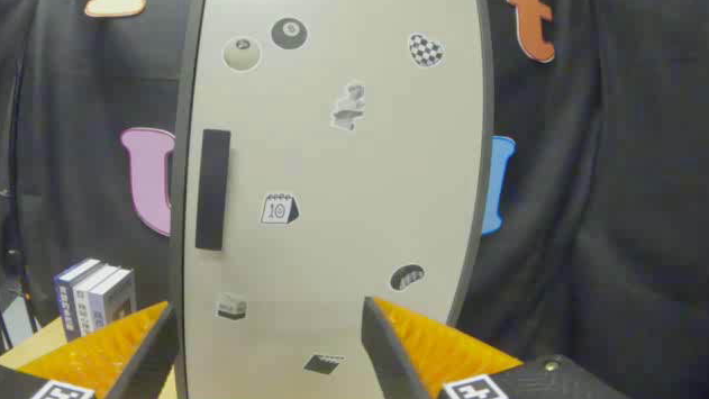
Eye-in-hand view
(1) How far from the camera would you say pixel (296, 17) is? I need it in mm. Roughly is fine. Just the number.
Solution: 358
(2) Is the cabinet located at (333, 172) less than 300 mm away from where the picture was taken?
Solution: No
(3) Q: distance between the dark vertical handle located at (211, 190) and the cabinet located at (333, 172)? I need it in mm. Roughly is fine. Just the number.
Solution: 131
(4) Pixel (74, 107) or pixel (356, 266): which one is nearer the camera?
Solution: pixel (356, 266)
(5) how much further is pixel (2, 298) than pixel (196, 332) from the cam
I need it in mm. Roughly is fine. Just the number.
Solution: 301
